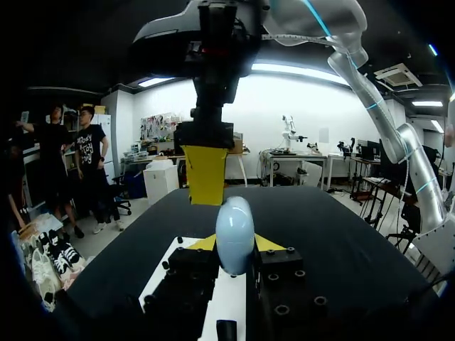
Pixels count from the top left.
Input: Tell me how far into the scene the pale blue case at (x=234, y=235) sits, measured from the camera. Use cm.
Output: 8.7
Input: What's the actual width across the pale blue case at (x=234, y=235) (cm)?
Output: 2.4
